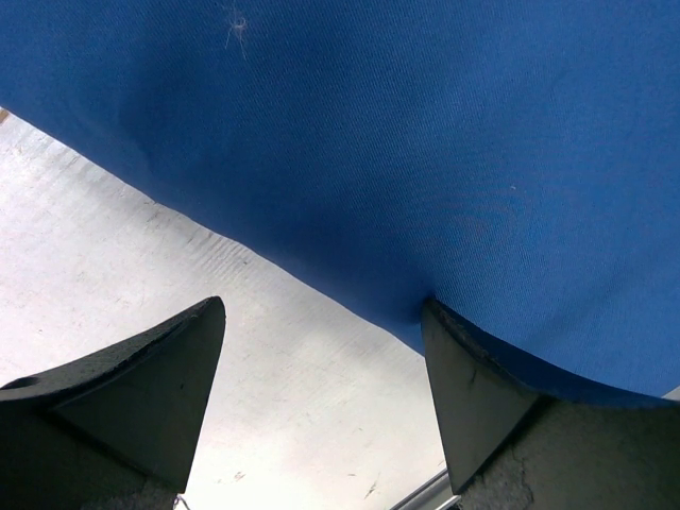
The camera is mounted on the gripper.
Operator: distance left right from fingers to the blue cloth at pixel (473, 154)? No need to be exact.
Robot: right: 0.05 m
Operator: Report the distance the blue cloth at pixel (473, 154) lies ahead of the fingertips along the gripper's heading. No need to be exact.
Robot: 0.04 m
